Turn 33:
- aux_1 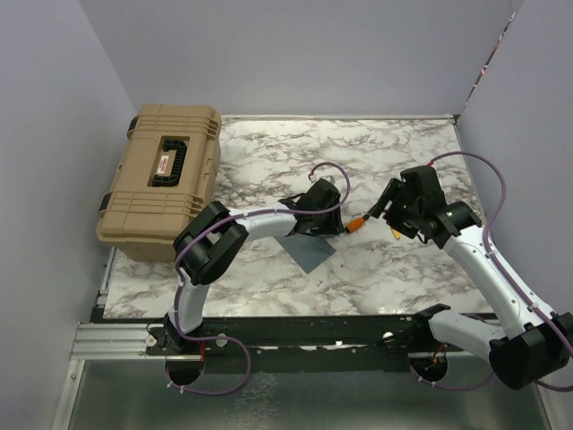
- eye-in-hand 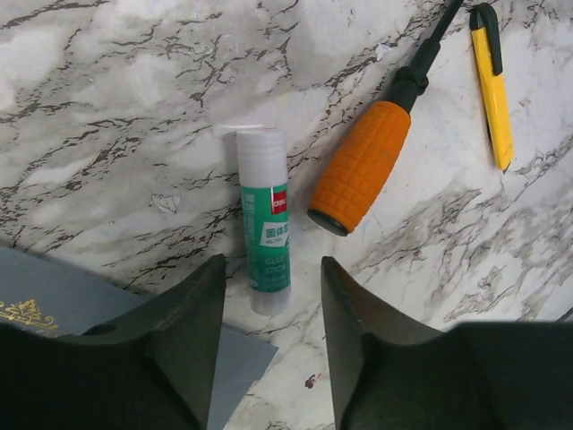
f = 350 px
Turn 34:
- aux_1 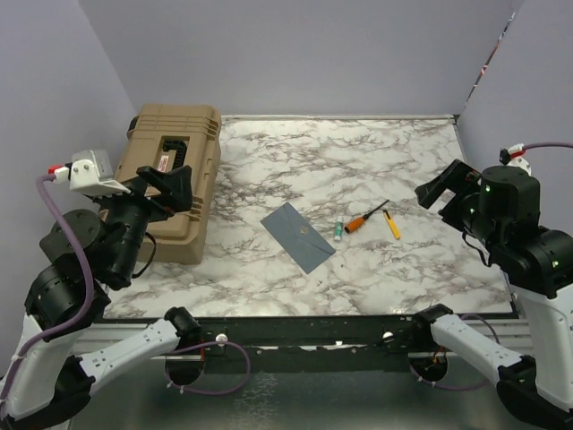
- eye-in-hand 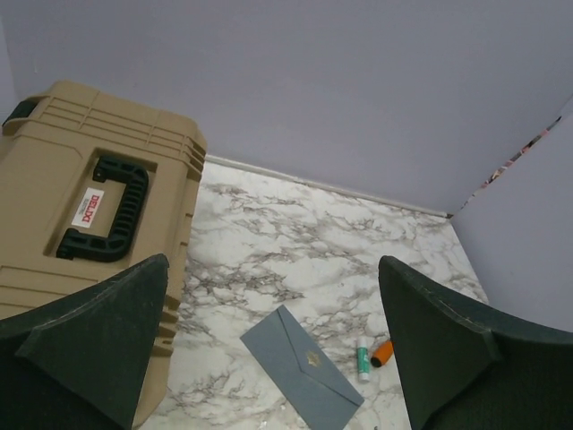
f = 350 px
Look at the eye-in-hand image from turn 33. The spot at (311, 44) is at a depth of 151 millimeters.
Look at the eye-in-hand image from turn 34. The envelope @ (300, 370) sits 605 millimeters from the camera.
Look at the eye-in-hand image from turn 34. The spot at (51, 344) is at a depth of 75 millimeters.
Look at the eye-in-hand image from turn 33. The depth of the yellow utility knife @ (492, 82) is 206 millimeters.
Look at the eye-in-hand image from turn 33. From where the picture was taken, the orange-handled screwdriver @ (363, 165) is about 152 millimeters away.
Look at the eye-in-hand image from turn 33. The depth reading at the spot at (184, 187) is 141 millimeters.
